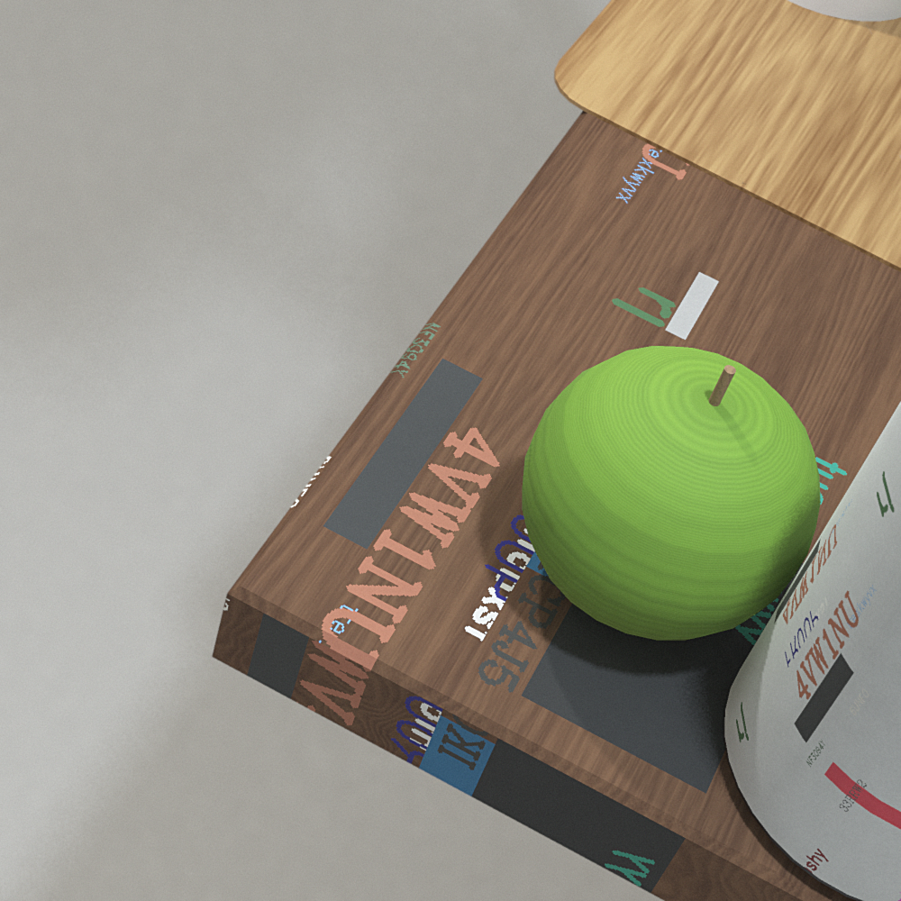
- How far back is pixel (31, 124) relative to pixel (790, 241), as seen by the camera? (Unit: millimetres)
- 995 millimeters.
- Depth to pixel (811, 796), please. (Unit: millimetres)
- 388 millimeters.
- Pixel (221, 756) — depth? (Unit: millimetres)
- 1199 millimeters.
